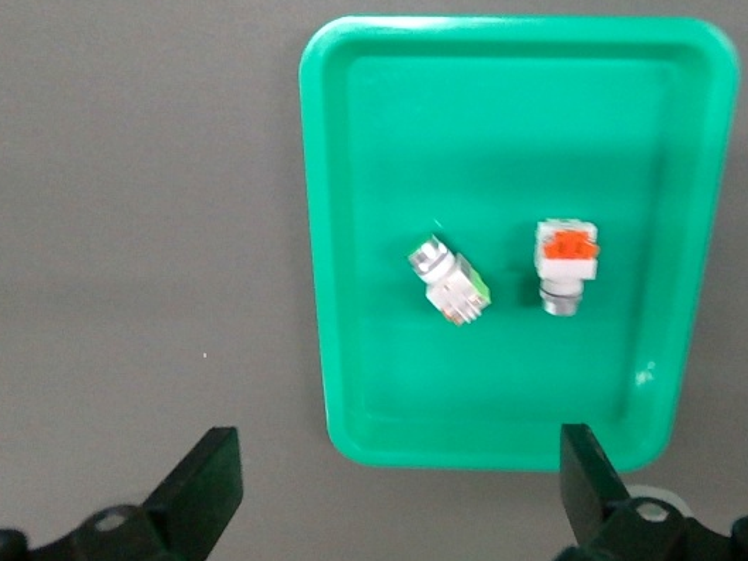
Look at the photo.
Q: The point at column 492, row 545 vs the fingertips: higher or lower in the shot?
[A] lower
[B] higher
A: [A] lower
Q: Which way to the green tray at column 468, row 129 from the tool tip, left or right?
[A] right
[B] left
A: [A] right
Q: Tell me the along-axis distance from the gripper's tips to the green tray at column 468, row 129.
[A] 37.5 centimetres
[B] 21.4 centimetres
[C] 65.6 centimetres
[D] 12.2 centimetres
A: [B] 21.4 centimetres
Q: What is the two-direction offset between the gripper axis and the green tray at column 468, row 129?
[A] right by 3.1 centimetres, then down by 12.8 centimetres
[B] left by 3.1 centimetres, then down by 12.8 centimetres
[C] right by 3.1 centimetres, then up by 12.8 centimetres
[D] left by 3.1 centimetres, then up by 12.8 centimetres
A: [C] right by 3.1 centimetres, then up by 12.8 centimetres
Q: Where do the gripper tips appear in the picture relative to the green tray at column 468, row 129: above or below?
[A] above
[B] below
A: [B] below
